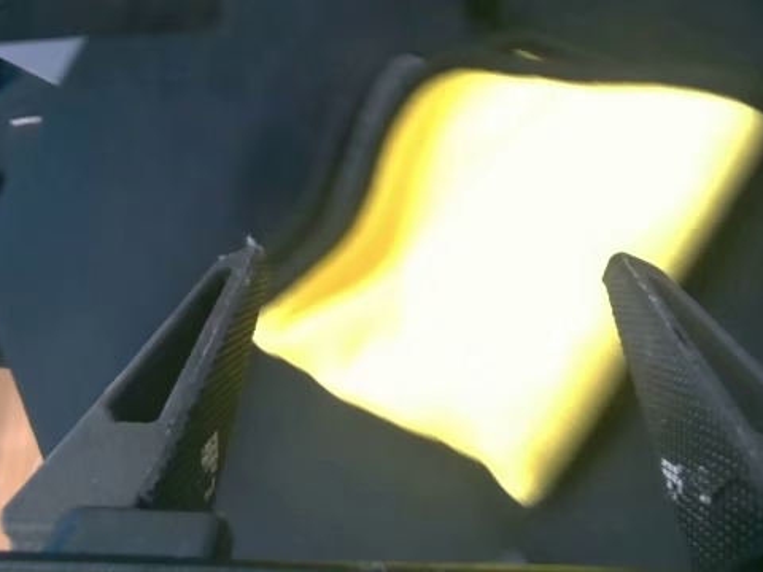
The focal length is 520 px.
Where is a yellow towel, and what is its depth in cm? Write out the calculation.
Position in the image: (544, 173)
Opposite edges: (395, 422), (602, 84)
Size in the image = √((602 - 395)² + (422 - 84)²) = 396 px
Physical size ≈ 15.3 cm
Distance = focal length · physical size / size in the image = 520 · 15.3 / 396 = 20.1 cm
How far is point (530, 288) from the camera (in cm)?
19.2
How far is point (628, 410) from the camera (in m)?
0.185
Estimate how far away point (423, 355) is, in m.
0.208
